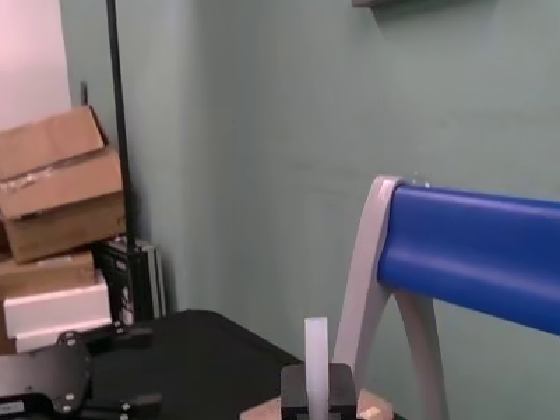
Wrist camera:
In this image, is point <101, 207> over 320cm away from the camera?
nope

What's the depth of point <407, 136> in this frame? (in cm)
I'd estimate 87.3cm.

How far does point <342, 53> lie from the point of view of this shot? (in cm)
Roughly 96.7cm from the viewpoint.

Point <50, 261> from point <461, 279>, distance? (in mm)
Close to 1693mm.

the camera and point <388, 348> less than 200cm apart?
yep

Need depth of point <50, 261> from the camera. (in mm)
Depth: 1788mm.

